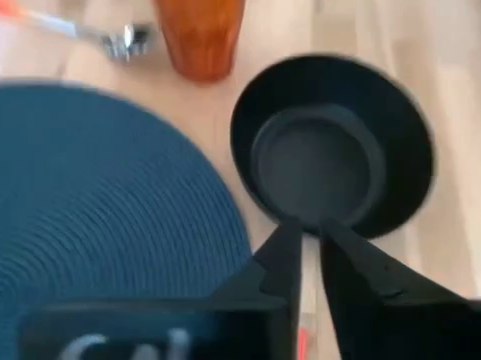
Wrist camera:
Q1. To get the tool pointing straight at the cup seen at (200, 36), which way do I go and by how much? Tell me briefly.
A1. That's 7.5 centimeters left and 7.4 centimeters up.

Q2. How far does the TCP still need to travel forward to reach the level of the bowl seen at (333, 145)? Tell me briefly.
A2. 22.6 centimeters from the fingertips.

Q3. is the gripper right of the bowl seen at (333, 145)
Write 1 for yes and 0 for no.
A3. 0

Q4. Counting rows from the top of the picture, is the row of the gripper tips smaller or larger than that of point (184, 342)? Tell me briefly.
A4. The row number is smaller for the gripper tips.

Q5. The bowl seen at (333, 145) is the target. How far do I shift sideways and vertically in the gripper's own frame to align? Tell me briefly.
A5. It's 5.0 centimeters right and 2.8 centimeters down.

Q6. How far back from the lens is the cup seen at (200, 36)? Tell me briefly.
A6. It's about 28.5 centimeters away.

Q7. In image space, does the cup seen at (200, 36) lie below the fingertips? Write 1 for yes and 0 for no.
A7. 0.

